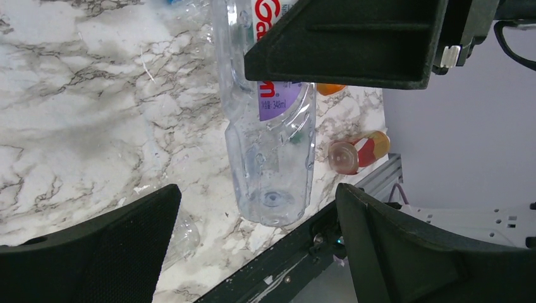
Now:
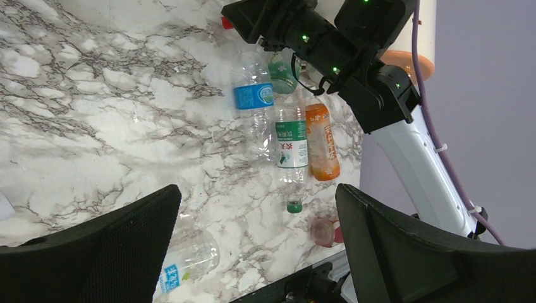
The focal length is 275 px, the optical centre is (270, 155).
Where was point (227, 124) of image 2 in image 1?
[164, 47]
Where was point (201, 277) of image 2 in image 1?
[194, 252]
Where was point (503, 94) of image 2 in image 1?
out of view
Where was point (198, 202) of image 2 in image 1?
[156, 166]
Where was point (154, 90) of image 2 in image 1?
[6, 17]
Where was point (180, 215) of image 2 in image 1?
[135, 190]
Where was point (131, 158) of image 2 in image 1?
[16, 133]
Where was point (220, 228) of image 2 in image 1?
[202, 189]
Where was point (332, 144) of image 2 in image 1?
hidden
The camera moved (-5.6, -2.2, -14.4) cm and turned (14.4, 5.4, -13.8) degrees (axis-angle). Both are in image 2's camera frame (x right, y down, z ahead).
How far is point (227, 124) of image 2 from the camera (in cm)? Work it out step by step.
Match in image 1: (164, 47)
Lens distortion: small
Corrected for the turn = (164, 47) rotated by (-14.4, -5.4, 13.8) degrees = (163, 94)
Parallax in x = 163 - 227 = -64 px
Pixels from centre = 163 - 270 = -107 px
Depth = (focal length * move right - pixels from centre * move ahead) / parallax = (275 * (-5.6) - (-107) * (-14.4)) / (-64) = (-1540 - 1540.8) / (-64) = -3080.8 / (-64) = 48.1 cm
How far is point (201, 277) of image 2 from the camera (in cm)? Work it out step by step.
Match in image 1: (194, 252)
Lens distortion: small
Corrected for the turn = (194, 252) rotated by (-14.4, -5.4, 13.8) degrees = (120, 315)
Parallax in x = 120 - 201 = -81 px
Pixels from centre = 120 - 270 = -150 px
Depth = (focal length * move right - pixels from centre * move ahead) / parallax = (275 * (-5.6) - (-150) * (-14.4)) / (-81) = (-1540 - 2160) / (-81) = -3700 / (-81) = 45.7 cm
